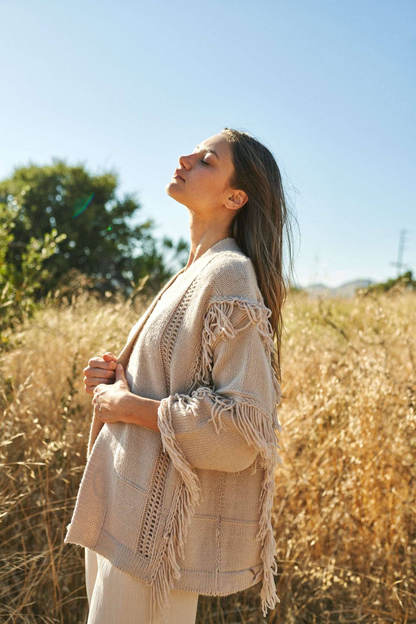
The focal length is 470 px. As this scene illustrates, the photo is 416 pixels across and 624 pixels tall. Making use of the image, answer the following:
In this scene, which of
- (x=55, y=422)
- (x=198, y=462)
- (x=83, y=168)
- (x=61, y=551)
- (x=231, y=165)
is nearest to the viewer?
(x=198, y=462)

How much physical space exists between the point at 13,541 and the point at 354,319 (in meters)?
2.98

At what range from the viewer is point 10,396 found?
2.49 metres

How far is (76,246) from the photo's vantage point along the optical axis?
11.1m

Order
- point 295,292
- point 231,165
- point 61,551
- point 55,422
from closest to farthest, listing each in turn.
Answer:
1. point 231,165
2. point 61,551
3. point 55,422
4. point 295,292

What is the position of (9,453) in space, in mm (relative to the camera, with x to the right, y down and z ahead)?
(-1052, 753, 2488)

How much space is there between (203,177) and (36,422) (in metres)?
1.33

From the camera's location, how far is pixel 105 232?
37.6 feet

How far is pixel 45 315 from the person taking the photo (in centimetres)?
384

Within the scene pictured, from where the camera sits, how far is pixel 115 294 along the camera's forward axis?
9.99m

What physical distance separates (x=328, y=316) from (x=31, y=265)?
243 cm

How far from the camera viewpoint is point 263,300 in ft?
4.64

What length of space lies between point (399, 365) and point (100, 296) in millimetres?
7944

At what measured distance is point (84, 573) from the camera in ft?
7.32

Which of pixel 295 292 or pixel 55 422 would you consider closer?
pixel 55 422

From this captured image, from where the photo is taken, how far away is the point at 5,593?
81.4 inches

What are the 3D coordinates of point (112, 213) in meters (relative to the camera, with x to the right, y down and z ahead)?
(-2.42, -2.49, 11.88)

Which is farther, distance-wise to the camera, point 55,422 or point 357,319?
point 357,319

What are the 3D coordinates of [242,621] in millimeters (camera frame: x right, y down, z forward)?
(156, 1392, 2104)

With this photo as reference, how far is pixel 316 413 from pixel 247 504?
45.6 inches

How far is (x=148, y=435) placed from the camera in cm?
127

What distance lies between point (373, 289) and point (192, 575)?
4.06 metres

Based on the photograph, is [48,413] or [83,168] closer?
[48,413]
